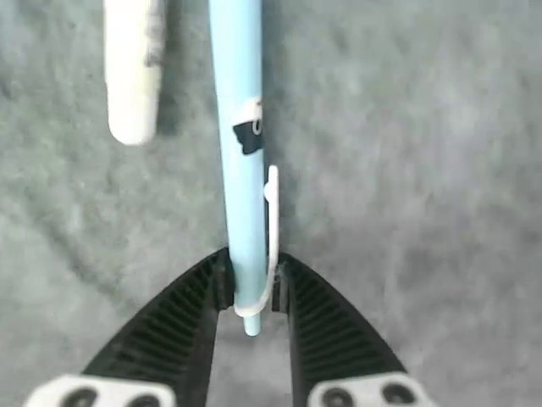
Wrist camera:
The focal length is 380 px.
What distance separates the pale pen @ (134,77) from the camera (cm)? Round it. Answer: Estimated at 9 centimetres.
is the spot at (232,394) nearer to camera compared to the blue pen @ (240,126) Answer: No
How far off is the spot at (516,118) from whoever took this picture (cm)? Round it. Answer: Looks like 10 centimetres.
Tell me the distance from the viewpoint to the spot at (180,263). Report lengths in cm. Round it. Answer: Depth: 13 centimetres.
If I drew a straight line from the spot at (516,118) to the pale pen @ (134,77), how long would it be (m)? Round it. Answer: Approximately 0.10 metres.
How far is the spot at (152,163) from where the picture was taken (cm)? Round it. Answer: I'd say 11 centimetres.
